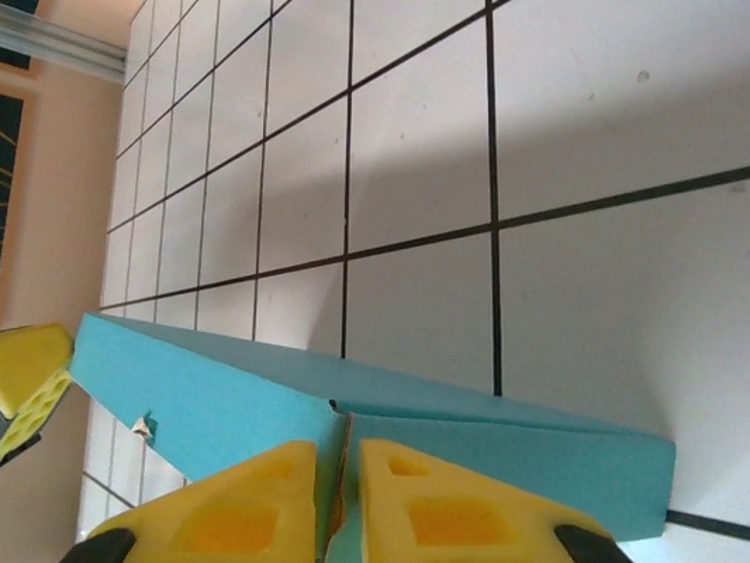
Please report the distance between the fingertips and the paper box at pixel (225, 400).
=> 1.9 in
